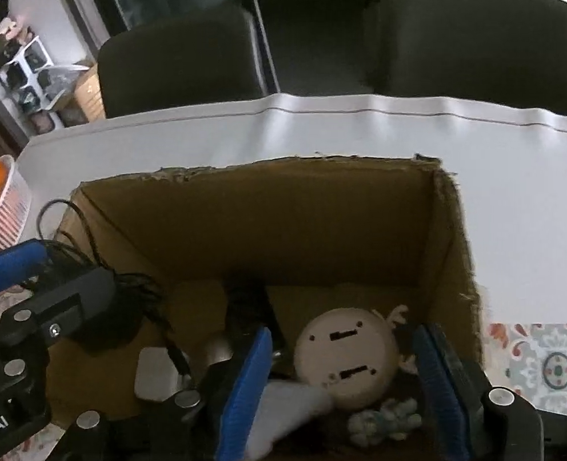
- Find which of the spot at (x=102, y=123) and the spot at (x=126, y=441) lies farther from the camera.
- the spot at (x=102, y=123)
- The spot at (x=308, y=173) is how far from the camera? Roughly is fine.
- 18 centimetres
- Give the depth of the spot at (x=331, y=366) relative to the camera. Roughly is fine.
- 21 centimetres
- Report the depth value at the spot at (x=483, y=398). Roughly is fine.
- 7 centimetres
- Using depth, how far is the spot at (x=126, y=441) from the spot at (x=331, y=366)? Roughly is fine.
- 16 centimetres
